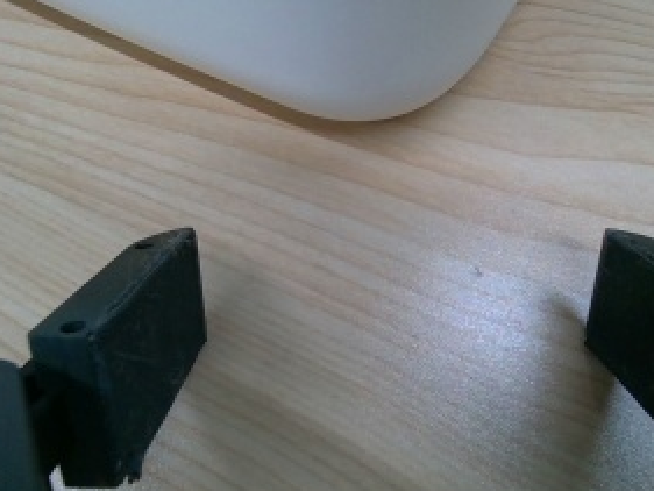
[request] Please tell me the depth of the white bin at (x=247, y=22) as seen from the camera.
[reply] 3.9 inches
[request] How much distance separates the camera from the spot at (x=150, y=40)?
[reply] 4.8 inches
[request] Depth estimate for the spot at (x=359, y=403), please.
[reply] 3.7 inches
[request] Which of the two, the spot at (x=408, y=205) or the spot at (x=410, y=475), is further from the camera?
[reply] the spot at (x=408, y=205)
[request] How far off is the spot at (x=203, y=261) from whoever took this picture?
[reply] 4.3 inches
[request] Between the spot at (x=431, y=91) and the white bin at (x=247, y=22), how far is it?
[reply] 1.6 inches
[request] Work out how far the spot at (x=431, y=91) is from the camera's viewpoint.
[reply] 4.3 inches
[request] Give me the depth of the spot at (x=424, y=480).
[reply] 3.5 inches
